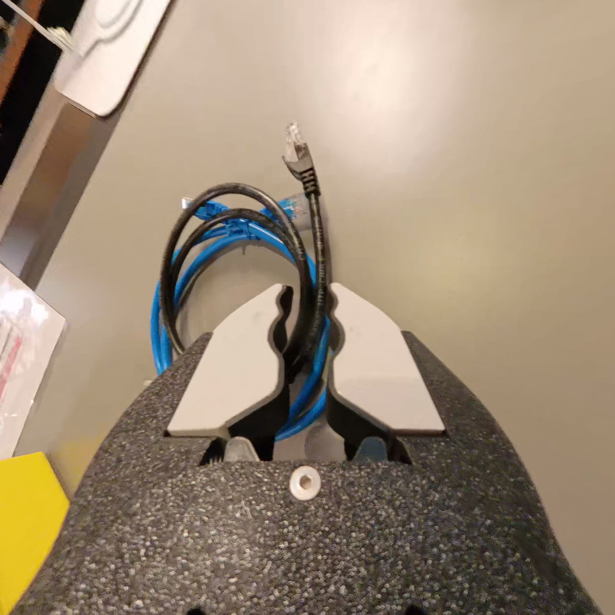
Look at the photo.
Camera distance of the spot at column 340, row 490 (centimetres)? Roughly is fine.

Approximately 5 cm.

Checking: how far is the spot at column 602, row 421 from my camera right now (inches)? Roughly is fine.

It's about 4 in away.

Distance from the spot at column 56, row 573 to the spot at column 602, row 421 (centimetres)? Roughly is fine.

I'd say 17 cm.

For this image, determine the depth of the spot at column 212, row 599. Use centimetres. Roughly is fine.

4 cm.

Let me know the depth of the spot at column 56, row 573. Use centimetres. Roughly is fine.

Looks like 4 cm.

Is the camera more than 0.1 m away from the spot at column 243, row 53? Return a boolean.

True

